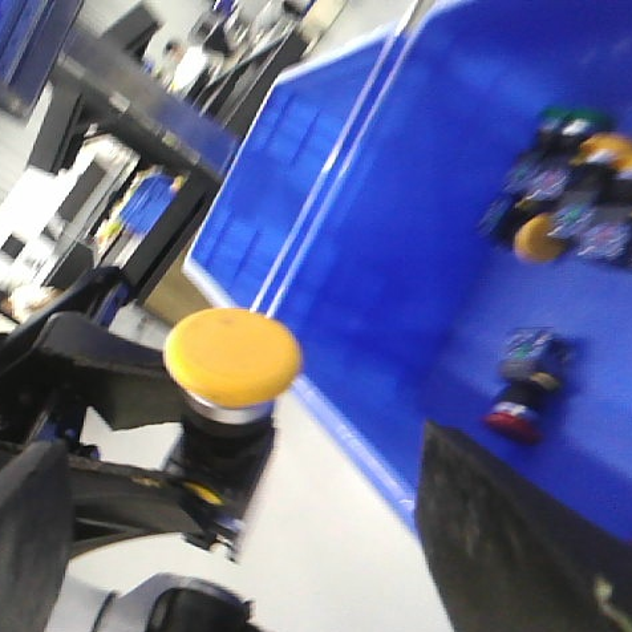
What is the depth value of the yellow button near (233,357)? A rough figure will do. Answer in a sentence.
It's 180 mm away.
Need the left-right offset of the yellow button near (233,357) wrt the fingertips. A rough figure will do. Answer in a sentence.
It's 3 mm to the left.
